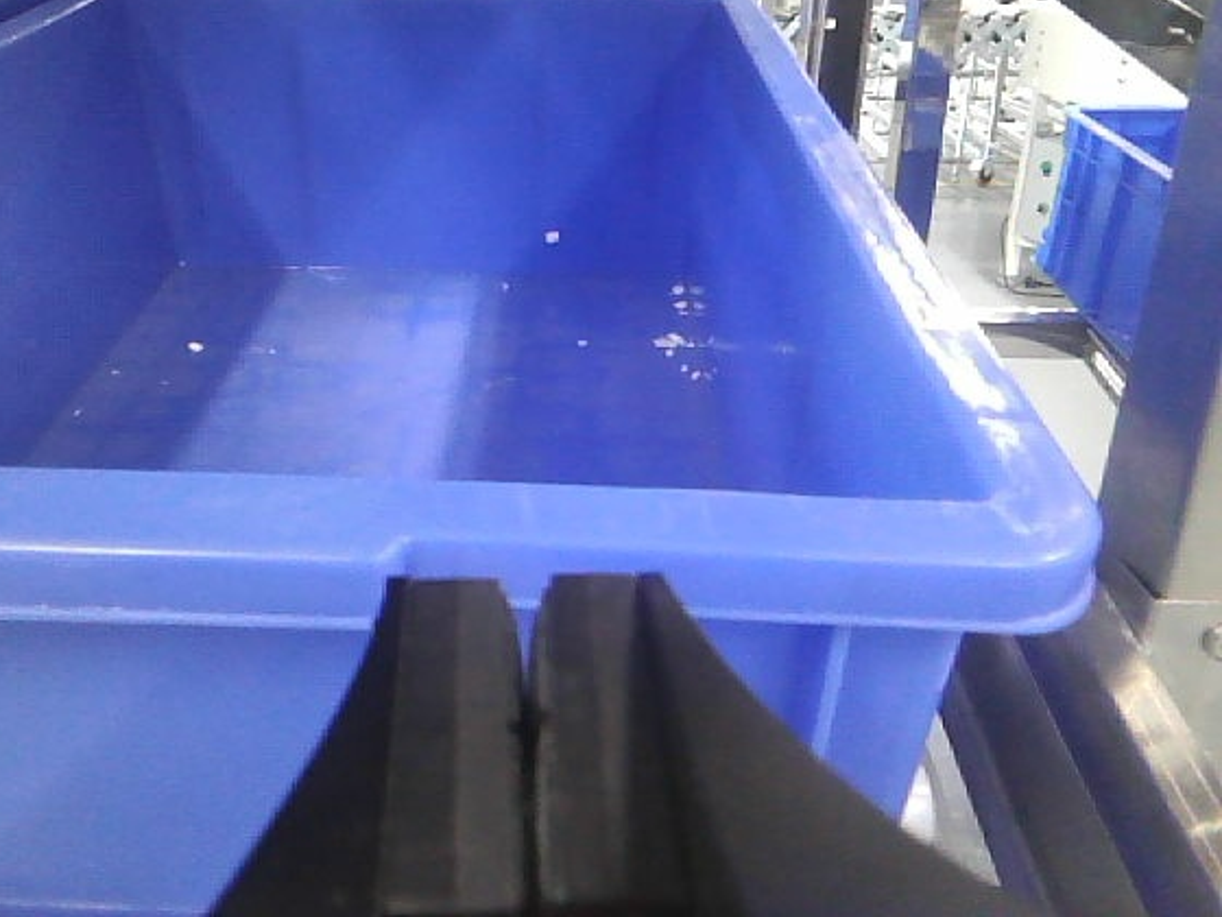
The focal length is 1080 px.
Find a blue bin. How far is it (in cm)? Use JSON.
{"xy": [1118, 169], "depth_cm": 93.7}
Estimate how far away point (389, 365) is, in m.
0.553
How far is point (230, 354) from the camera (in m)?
0.564
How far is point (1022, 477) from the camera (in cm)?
19.2
